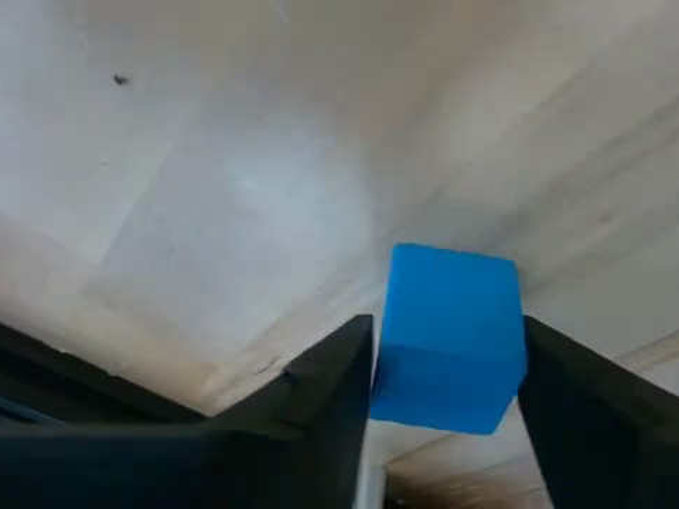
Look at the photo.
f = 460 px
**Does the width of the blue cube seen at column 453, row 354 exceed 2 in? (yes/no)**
No.

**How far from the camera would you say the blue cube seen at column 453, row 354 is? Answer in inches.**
3.5

